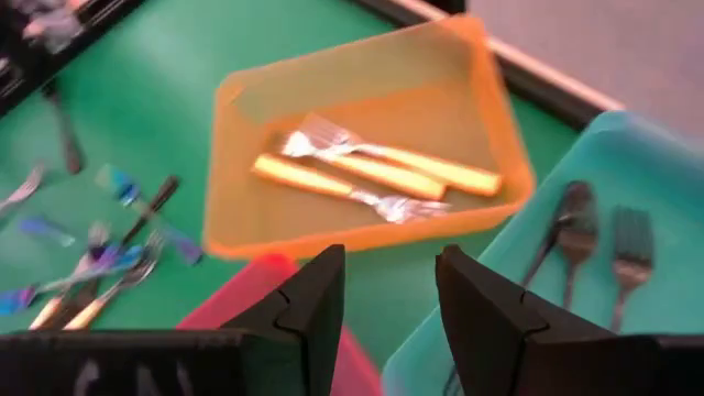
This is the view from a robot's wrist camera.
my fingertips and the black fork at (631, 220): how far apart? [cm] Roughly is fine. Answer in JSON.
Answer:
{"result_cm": 26}
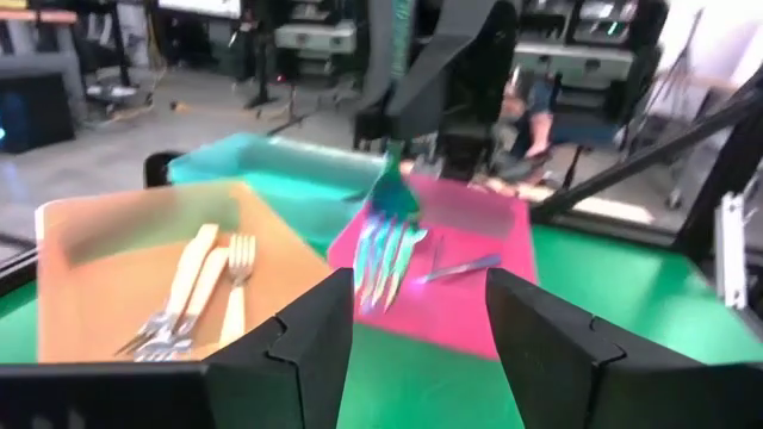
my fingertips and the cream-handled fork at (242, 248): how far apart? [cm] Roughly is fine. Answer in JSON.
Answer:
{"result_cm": 36}
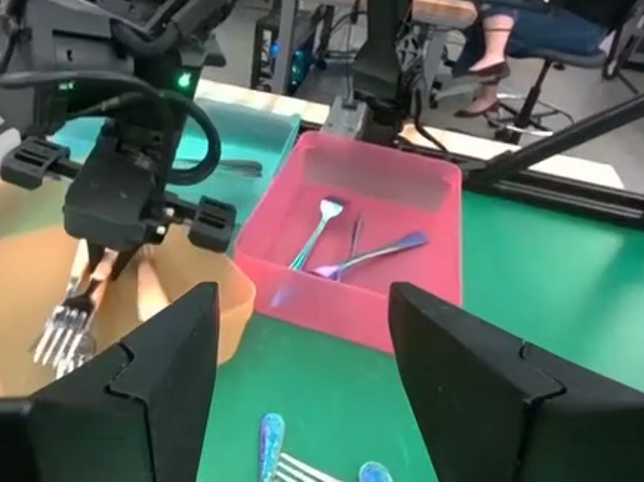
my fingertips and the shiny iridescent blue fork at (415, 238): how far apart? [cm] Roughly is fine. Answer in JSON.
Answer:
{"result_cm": 45}
